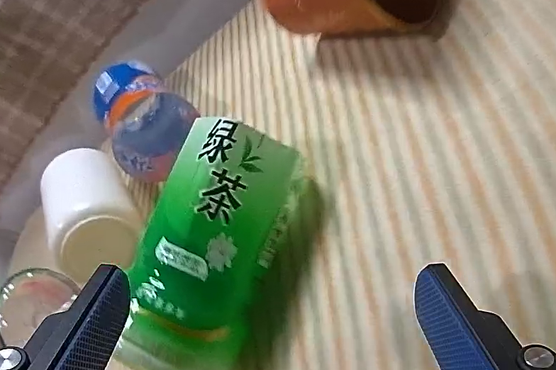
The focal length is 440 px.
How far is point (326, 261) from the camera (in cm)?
18.5
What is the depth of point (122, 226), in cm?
26.8
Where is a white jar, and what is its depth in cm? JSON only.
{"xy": [86, 210], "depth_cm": 25.6}
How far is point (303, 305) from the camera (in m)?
0.18
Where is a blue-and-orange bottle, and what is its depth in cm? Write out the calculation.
Location: (140, 121)
Endpoints: (112, 149), (165, 88)
Apparent span = sqrt((165 - 112)**2 + (149 - 88)**2) = 81 px
Physical span ~ 5.3 cm
Distance from the camera = focal length * physical span / apparent span = 440 * 5.3 / 81 = 28.8 cm
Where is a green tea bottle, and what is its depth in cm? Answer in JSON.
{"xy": [214, 249], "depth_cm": 17.1}
